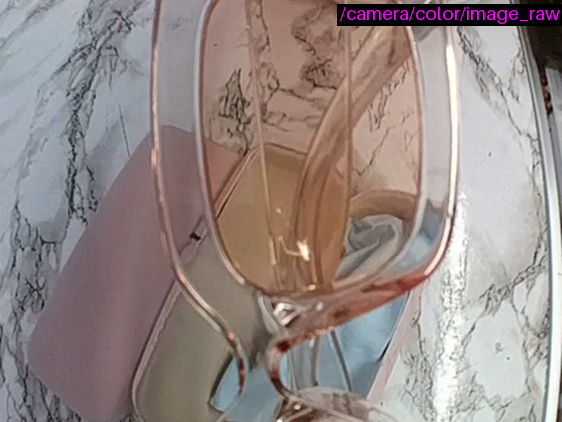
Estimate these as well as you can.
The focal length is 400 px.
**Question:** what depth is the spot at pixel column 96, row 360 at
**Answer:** roughly 17.8 centimeters

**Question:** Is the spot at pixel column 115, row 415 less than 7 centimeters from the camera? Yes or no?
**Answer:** no

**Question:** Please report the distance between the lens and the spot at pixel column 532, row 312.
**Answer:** roughly 20.2 centimeters

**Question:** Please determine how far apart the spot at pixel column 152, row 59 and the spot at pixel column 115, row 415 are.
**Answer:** roughly 23.4 centimeters

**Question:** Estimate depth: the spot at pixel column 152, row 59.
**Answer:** roughly 27.2 centimeters

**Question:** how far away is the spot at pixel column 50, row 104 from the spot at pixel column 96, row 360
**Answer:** roughly 20.0 centimeters

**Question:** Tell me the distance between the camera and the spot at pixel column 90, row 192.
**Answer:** roughly 24.3 centimeters

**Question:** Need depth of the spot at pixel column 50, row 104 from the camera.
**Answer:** roughly 27.0 centimeters

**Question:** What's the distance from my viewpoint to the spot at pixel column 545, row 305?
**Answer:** roughly 20.2 centimeters

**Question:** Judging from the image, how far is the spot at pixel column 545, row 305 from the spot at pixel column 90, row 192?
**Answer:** roughly 29.7 centimeters

